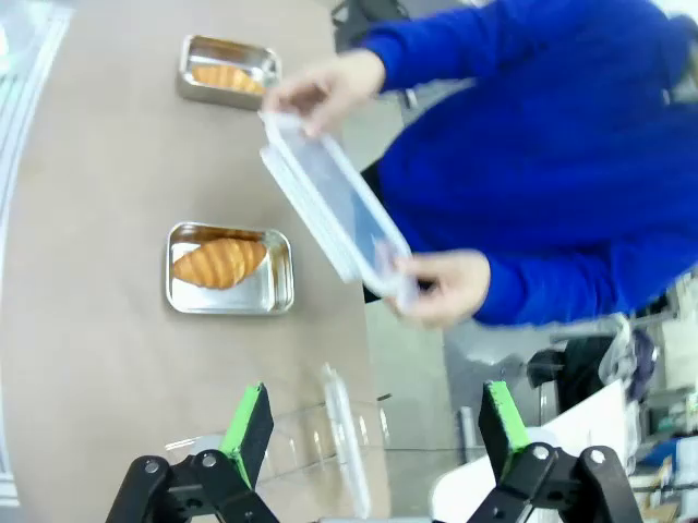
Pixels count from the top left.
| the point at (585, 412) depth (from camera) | 107.7 cm |
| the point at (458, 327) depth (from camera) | 212.3 cm |
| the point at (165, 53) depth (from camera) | 60.7 cm |
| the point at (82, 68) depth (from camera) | 51.0 cm |
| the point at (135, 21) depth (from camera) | 58.1 cm |
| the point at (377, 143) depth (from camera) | 221.2 cm |
